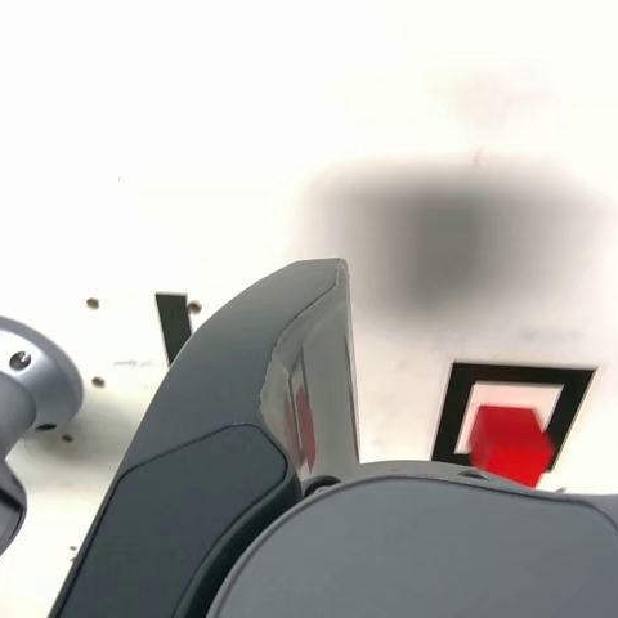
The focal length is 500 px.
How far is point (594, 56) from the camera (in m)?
0.231
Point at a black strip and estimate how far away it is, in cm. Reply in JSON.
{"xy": [171, 305], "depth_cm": 31.2}
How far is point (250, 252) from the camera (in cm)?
29.1
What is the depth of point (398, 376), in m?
0.340
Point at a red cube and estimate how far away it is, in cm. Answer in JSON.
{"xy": [513, 449], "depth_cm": 32.2}
